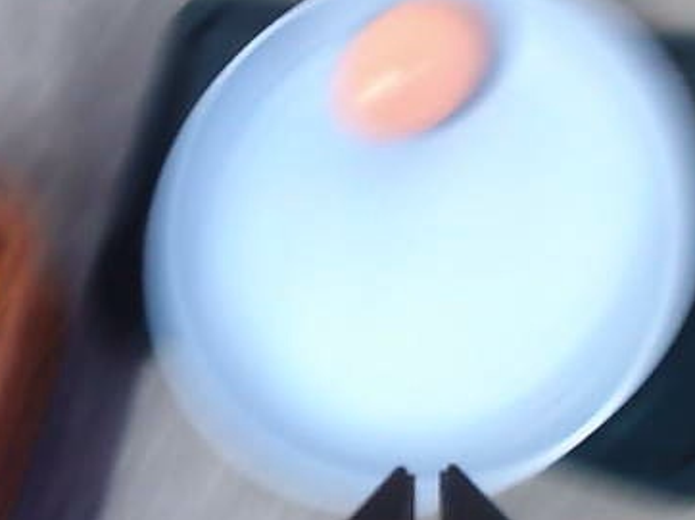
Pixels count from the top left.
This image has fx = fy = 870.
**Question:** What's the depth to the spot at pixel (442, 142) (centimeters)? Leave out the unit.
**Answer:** 32.8

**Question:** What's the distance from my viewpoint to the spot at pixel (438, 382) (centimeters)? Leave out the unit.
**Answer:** 30.8

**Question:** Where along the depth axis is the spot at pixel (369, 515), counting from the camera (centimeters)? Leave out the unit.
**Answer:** 10.5

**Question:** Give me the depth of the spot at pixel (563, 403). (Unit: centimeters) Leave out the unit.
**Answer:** 27.8

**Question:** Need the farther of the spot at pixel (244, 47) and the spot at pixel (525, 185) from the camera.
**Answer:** spot at pixel (244, 47)

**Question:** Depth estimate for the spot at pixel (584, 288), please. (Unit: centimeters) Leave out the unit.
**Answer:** 29.4

